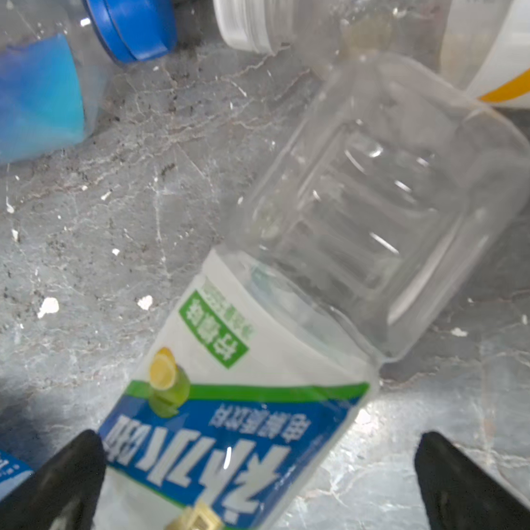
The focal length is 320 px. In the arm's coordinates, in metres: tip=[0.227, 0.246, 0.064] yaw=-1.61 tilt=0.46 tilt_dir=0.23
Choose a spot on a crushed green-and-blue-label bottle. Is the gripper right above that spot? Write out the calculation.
Crushed green-and-blue-label bottle: at (269, 371)
Going straight down, the gripper lands at: (268, 445)
Error right in the picture: about 0.001 m
Error up in the picture: about 0.022 m
Picture right, in the arm's axes = (cos(yaw), sin(yaw)) = (cos(-1.61), sin(-1.61)) = (-0.039, -0.999)
Picture up, in the arm's axes = (-sin(yaw), cos(yaw)) = (0.999, -0.039)
Move = error right * picture right + error up * picture up = 0.001 * (-0.039, -0.999) + 0.022 * (0.999, -0.039) = (0.022, -0.002) m
Target = tip + move = (0.227, 0.246) + (0.022, -0.002) = (0.249, 0.244) m
Length of the move = sqrt(0.022^2 + (-0.002)^2) = 0.022 m
Lined up (within 0.02 m)? 0.022 >= 0.02, so no
